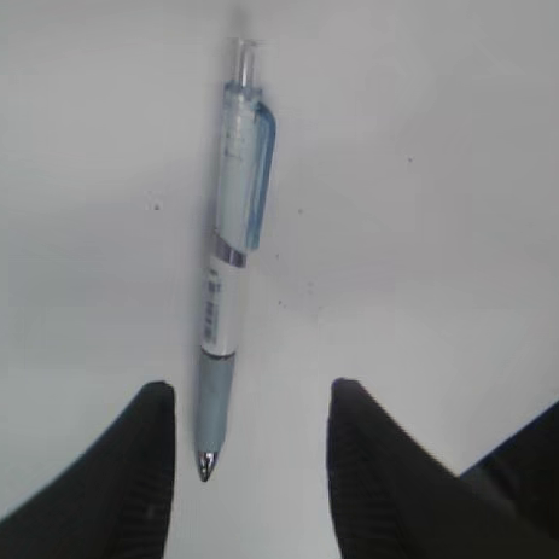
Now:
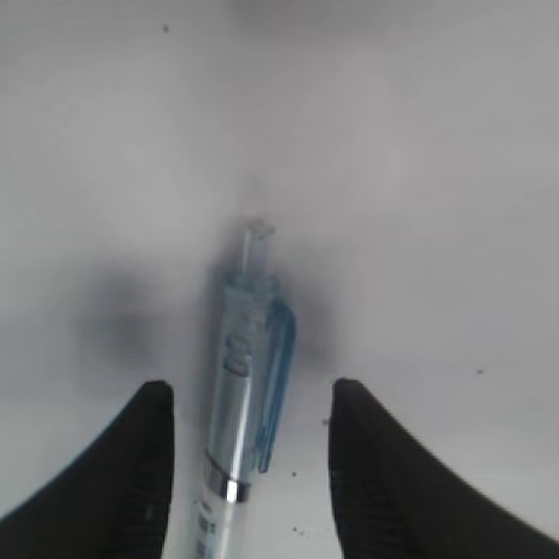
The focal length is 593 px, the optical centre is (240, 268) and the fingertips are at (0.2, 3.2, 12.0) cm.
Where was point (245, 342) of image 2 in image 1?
[239, 133]
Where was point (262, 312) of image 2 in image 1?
[251, 109]
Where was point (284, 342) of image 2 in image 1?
[268, 138]
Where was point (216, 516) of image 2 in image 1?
[221, 277]
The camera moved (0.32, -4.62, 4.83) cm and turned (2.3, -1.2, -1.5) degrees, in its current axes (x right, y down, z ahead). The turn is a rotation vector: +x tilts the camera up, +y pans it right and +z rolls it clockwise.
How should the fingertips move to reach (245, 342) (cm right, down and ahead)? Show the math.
Match in image 1: (239, 133)
Lens distortion: small
With the camera's turn undone = (239, 133) rotated by (-2.3, 1.2, 1.5) degrees = (255, 158)
Shift in y = 158 - 342 = -184 px
Pixels from centre = 158 - 268 = -110 px
Depth = (focal length * move down - pixels from centre * move ahead) / shift = (593 * (-4.62) - (-110) * 4.83) / (-184) = (-2739.66 - (-531.3)) / (-184) = -2208.36 / (-184) = 12.0 cm
Right of the camera = (x - centre x) * depth / focal length = (245 - 240) * 12.0 / 593 = 0.1 cm
Down from the camera = (y - centre y) * depth / focal length = (342 - 268) * 12.0 / 593 = 1.5 cm
Offset = (right, down, depth) - fingertips = (0.1, 1.5, 12.0) - (0.2, 3.2, 12.0) = (-0.1, -1.7, 0.0) cm
Between the fingers? maybe
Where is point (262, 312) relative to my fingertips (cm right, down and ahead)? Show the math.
Match in image 1: (251, 109)
Lens distortion: small
With the camera's turn undone = (251, 109) rotated by (-2.3, 1.2, 1.5) degrees = (267, 135)
Shift in y = 135 - 312 = -177 px
Pixels from centre = 135 - 268 = -133 px
Depth = (focal length * move down - pixels from centre * move ahead) / shift = (593 * (-4.62) - (-133) * 4.83) / (-177) = (-2739.66 - (-642.39)) / (-177) = -2097.27 / (-177) = 11.8 cm
Right of the camera = (x - centre x) * depth / focal length = (262 - 240) * 11.8 / 593 = 0.4 cm
Down from the camera = (y - centre y) * depth / focal length = (312 - 268) * 11.8 / 593 = 0.9 cm
Offset = (right, down, depth) - fingertips = (0.4, 0.9, 11.8) - (0.2, 3.2, 12.0) = (0.2, -2.3, -0.2) cm
Between the fingers? no
